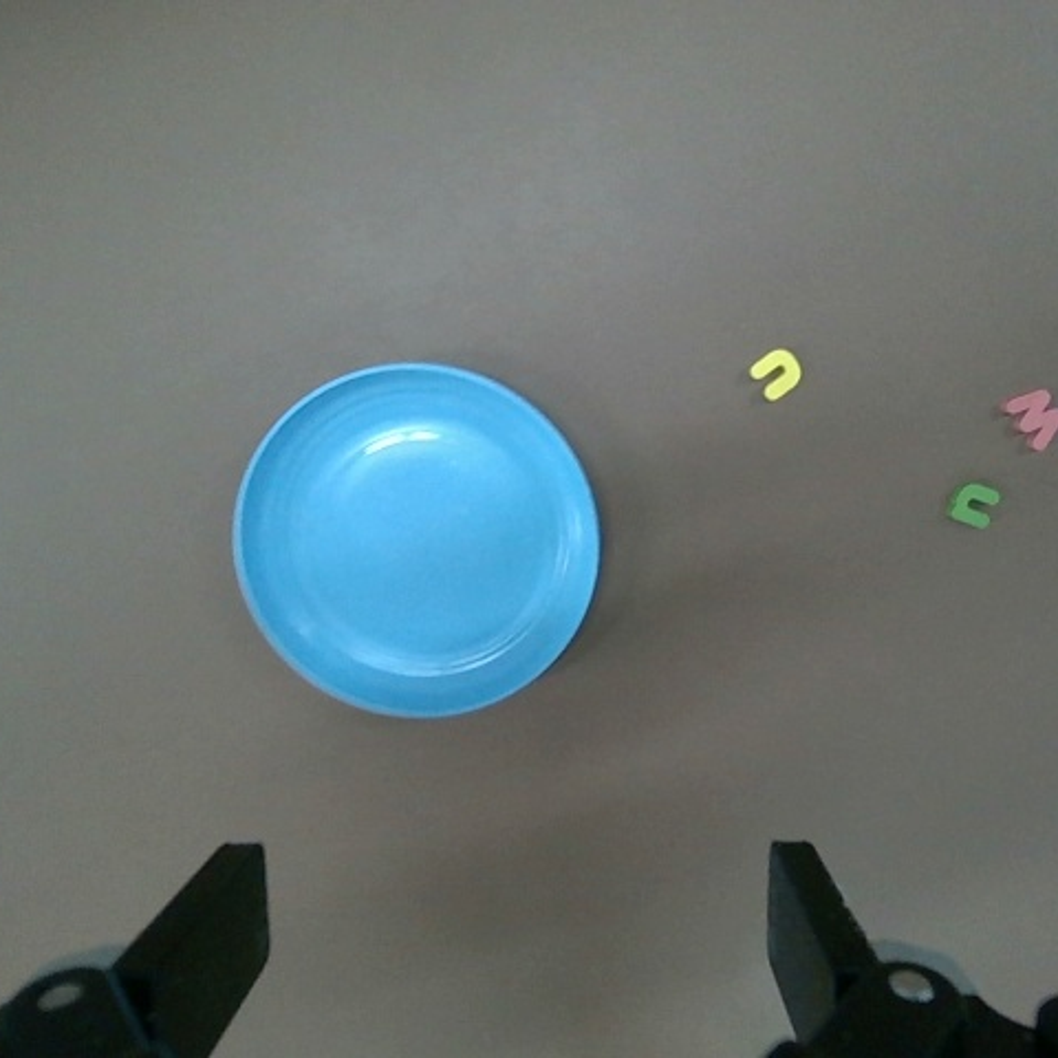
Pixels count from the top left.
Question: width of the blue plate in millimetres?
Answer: 197 millimeters.

